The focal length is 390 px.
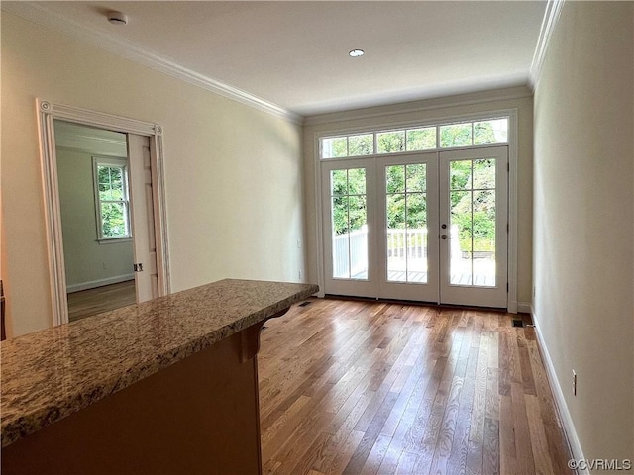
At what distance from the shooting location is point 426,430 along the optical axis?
2.28 metres

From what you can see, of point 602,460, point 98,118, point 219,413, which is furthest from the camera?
point 98,118

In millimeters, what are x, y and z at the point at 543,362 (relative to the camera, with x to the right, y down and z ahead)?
(1847, 1022, 3154)

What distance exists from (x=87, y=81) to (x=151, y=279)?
5.28 feet

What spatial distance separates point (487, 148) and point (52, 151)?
4314mm

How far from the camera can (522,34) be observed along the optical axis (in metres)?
2.99

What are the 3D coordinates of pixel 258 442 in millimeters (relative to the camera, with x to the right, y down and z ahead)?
(-228, 794, 1493)

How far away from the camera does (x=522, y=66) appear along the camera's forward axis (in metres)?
3.74

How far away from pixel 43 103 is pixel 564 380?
3718 mm

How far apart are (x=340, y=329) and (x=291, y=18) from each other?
9.87 feet

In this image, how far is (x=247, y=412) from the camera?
1425mm

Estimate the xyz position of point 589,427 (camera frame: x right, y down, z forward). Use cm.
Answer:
(122, 85, 173)

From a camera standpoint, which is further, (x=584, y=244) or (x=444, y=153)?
(x=444, y=153)

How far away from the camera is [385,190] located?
5.19 metres

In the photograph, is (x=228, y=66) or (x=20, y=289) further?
(x=228, y=66)

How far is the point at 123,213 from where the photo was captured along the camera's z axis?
7.43 meters

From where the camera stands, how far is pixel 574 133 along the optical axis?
2059 millimetres

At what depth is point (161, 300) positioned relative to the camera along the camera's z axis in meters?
1.26

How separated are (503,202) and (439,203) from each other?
732 mm

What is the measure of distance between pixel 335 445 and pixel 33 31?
313 centimetres

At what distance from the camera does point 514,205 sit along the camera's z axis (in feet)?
14.8

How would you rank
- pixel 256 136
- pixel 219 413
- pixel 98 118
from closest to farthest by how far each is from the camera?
pixel 219 413
pixel 98 118
pixel 256 136
